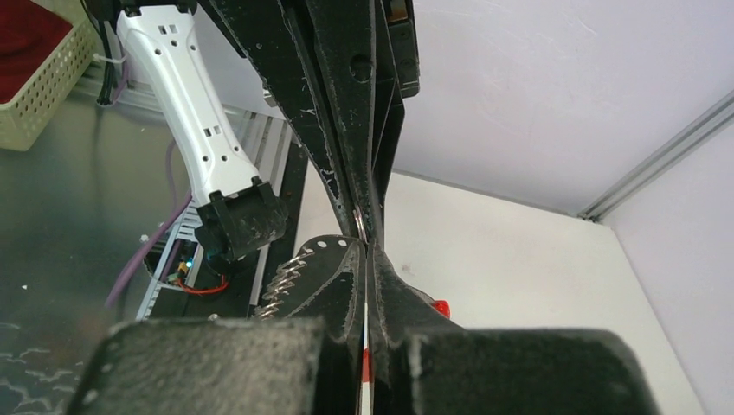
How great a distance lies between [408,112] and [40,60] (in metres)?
0.58

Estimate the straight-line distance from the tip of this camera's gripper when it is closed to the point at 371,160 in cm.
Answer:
3.6

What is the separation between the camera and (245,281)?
0.49m

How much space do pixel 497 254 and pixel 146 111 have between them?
25.59 inches

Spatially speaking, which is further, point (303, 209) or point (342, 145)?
point (303, 209)

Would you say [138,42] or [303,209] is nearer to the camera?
[138,42]

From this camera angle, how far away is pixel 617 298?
70.9 cm

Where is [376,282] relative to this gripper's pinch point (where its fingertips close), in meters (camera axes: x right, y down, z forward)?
(0.003, 0.003, -0.050)

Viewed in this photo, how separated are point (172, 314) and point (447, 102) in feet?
1.77

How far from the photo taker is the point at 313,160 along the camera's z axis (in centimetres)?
14.4

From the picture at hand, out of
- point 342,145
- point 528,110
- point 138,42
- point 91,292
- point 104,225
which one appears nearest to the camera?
point 342,145

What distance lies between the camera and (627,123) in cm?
70.1

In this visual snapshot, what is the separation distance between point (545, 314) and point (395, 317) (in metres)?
0.64

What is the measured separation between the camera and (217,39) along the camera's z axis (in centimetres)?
58.6

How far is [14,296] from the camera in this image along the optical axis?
1.291ft

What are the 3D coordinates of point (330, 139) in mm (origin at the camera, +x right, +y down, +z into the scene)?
(-15, -25, 139)

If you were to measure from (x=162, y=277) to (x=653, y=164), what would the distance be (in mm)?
913

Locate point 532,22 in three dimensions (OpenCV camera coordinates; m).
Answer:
(0.246, -0.281, 0.560)

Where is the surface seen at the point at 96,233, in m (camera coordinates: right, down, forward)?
(-0.342, 0.033, 0.462)

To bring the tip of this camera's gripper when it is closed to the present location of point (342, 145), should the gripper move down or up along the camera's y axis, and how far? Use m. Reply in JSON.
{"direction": "up", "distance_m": 0.040}

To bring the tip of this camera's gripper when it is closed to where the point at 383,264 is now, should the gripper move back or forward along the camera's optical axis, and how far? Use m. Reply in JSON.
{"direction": "back", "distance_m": 0.035}

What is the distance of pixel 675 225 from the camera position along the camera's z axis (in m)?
0.72

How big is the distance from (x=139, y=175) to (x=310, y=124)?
500 millimetres

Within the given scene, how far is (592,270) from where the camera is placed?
29.01 inches

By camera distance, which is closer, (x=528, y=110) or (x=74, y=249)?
(x=74, y=249)

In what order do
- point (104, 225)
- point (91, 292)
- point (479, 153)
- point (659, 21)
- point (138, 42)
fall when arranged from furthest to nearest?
1. point (479, 153)
2. point (659, 21)
3. point (104, 225)
4. point (91, 292)
5. point (138, 42)

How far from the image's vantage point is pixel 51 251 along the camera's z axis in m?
0.43
